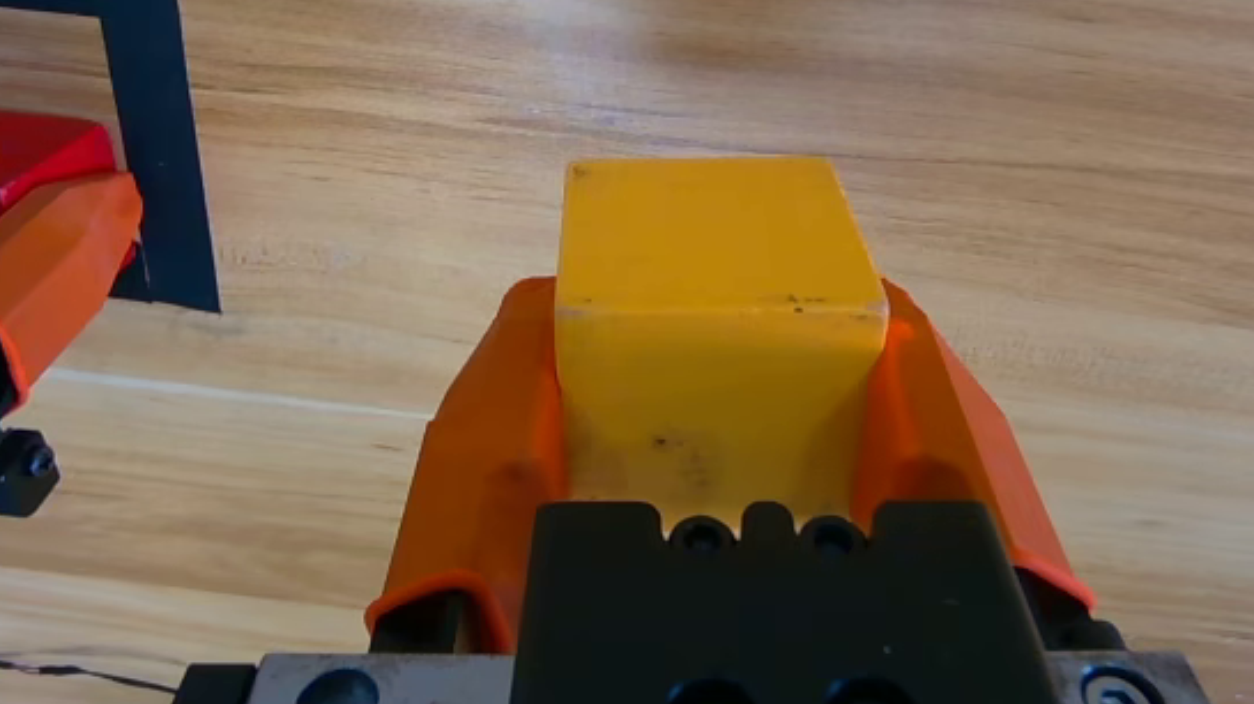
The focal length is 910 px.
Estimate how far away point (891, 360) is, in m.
0.119
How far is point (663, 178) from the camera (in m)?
0.140
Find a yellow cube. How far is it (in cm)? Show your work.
Pixel: (723, 307)
Opposite edges: (557, 341), (882, 341)
Apparent span = 882 - 557 = 325 px
True span ~ 4.2 cm
Distance from the camera = focal length * true span / apparent span = 910 * 4.2 / 325 = 11.8 cm
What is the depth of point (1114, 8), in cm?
20.3
